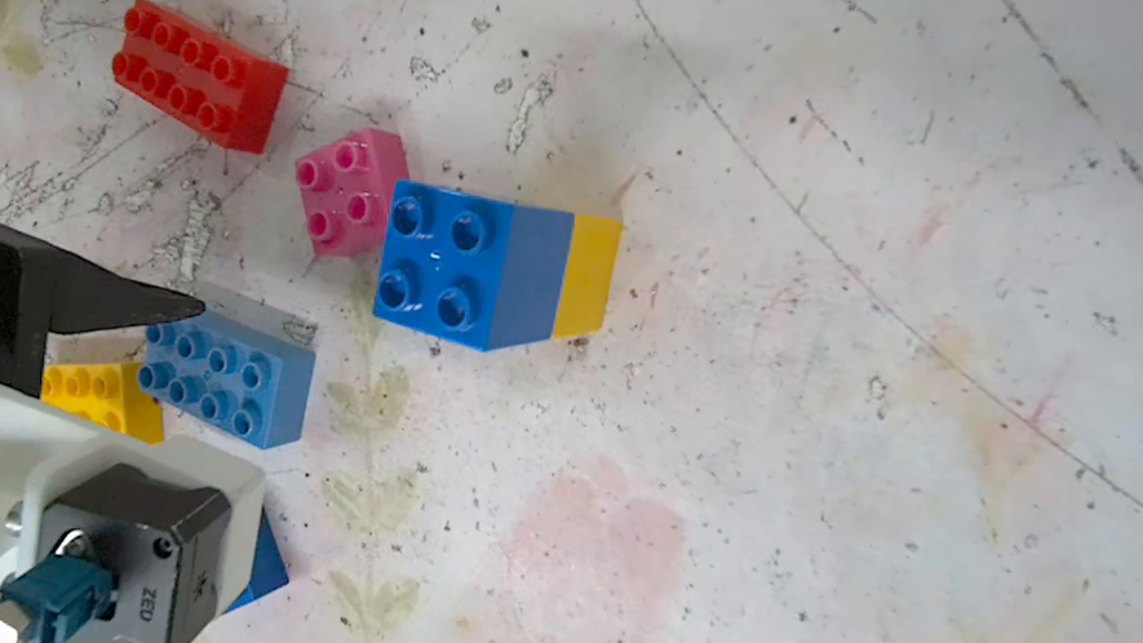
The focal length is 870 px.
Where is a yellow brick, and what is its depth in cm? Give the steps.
Position in the image: (597, 234)
Endpoints: (578, 335), (599, 218)
Size in pixels = sqrt((599 - 578)^2 + (335 - 218)^2) = 119 px
Real size ≈ 3.1 cm
Distance from the camera = focal length * real size / size in pixels = 870 * 3.1 / 119 = 22.7 cm
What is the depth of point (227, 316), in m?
0.332
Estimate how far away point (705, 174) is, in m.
0.245
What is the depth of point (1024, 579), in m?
0.212
